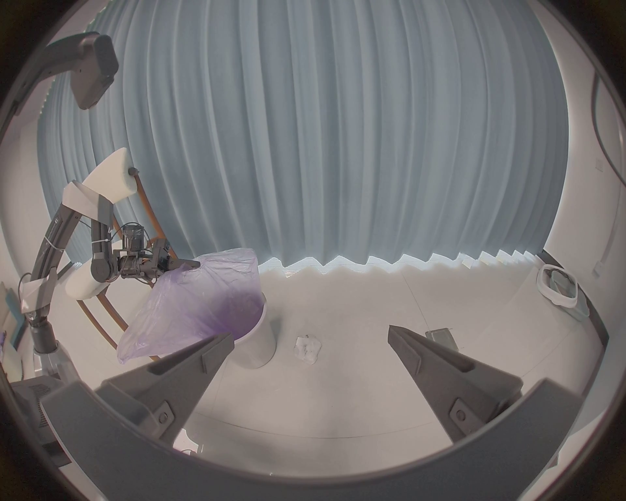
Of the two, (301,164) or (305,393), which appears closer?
(305,393)

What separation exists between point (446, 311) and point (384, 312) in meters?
0.304

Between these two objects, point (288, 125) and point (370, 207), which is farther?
point (370, 207)

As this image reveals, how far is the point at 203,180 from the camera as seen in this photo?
70.5 cm

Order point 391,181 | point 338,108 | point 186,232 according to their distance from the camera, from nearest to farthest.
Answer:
1. point 338,108
2. point 391,181
3. point 186,232

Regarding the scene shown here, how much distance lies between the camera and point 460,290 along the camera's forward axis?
0.695 meters

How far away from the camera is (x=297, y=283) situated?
819mm

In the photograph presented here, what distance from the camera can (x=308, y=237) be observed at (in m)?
0.847

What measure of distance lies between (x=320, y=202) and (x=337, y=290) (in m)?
0.416

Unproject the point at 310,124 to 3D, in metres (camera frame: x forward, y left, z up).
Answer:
(0.560, 0.005, 0.488)

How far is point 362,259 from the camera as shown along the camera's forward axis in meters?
0.918

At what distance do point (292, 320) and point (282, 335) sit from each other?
76mm

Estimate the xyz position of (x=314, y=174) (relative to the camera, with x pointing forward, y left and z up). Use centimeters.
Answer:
(68.9, -0.8, 32.8)

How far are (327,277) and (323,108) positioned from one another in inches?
29.32

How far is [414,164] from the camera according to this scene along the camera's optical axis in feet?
2.075

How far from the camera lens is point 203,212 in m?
0.785

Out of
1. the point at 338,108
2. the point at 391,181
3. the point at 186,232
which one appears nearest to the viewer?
the point at 338,108

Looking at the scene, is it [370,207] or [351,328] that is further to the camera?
[370,207]

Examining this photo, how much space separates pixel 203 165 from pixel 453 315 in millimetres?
1349

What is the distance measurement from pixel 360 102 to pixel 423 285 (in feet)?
2.841

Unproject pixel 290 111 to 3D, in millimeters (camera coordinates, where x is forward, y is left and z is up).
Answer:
(545, 84, 548)

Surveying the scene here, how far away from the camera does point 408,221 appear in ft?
2.623

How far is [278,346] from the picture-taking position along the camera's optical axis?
1.822 ft
